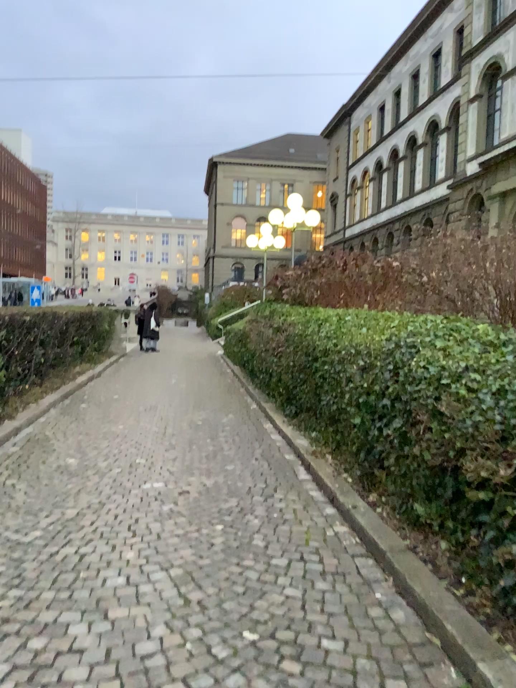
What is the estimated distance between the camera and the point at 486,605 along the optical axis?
2.57 metres

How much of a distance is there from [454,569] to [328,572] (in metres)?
0.65

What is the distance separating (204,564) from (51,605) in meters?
0.81

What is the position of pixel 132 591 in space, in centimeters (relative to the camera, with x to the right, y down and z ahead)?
(-62, 127, 283)

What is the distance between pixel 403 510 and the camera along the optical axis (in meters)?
3.56

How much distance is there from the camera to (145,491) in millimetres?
4332

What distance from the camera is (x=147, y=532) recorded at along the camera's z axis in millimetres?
3574

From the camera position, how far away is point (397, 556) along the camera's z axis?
10.4 feet

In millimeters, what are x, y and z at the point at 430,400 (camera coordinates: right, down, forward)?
(1067, 394, 3506)

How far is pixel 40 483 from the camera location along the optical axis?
4.59m

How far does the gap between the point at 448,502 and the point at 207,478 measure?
2140mm

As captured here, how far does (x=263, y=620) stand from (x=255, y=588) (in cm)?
29

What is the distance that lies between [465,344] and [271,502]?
1761 millimetres

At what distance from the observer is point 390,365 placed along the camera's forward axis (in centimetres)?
438

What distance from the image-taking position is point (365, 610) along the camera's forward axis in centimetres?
271

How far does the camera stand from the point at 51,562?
3.15 m

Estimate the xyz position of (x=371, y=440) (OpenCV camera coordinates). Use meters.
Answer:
(0.86, 0.79, 4.30)
